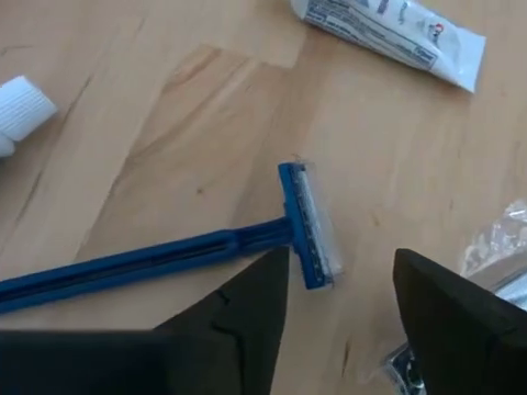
Tell me the along-axis distance from the gripper's tips to the blue razor near (x=187, y=255).
1.0 cm
Tell me the along-axis distance from the gripper's tips to the nearby toothpaste tube near (x=390, y=35).
A) 5.7 cm B) 3.2 cm
A)
What is the lateral distance, with direction, from the gripper tips to the nearby toothpaste tube near (x=390, y=35)?
1.9 cm to the right
Must the end effector translate rightward to align with the blue razor near (x=187, y=255)?
A) No B) Yes
A)
What vertical offset, in the gripper frame, lies between the nearby toothpaste tube near (x=390, y=35) and the gripper's approach axis?
A) 6.7 cm down B) 6.7 cm up
B)
